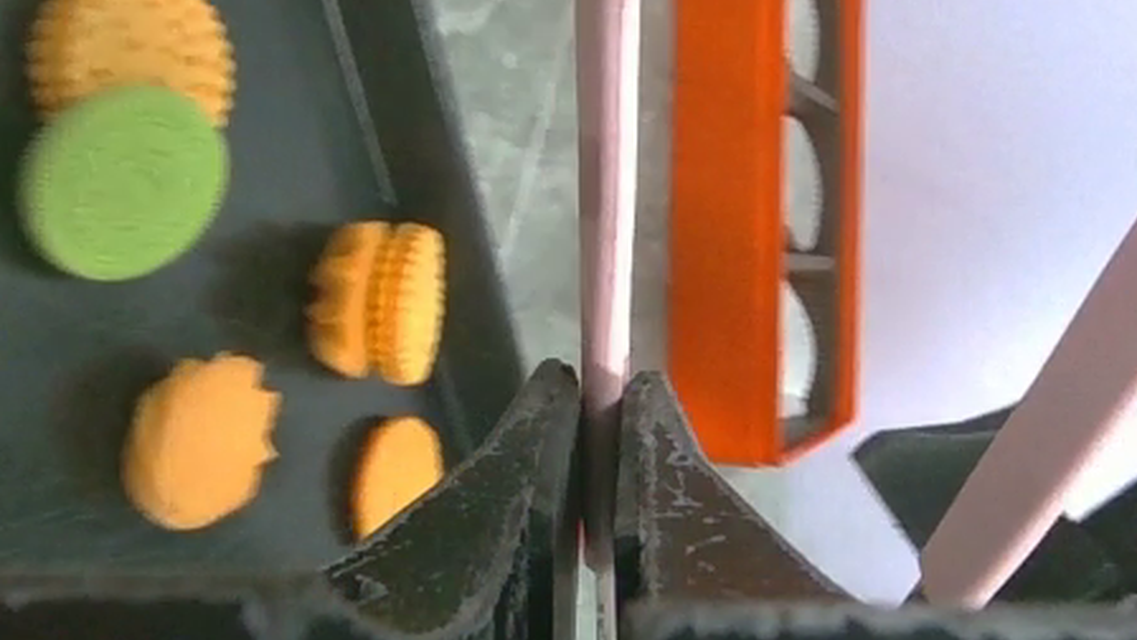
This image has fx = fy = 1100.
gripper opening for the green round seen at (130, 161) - 4 cm.
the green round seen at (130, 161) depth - 23 cm.
